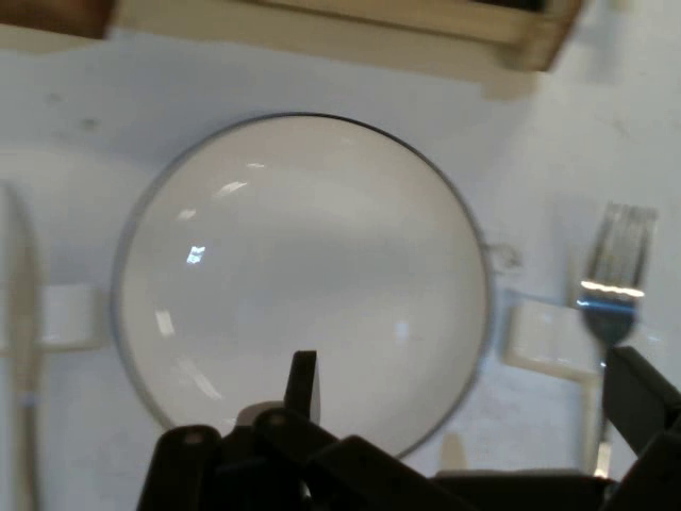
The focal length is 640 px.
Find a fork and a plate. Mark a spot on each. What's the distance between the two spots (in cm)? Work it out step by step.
Fork: pixel (611, 287), depth ≈ 32.4 cm
Plate: pixel (299, 231), depth ≈ 34.5 cm
Difference in the image plane ≈ 16.0 cm
Depth difference = 34.5 − 32.4 = 2.1 cm
Straight-line distance = √(difference in the image plane² + depth difference²) = √(16.0² + 2.1²) = 16.1 cm
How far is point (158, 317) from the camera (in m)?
0.32
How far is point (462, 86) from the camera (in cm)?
37.4
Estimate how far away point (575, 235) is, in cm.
34.6
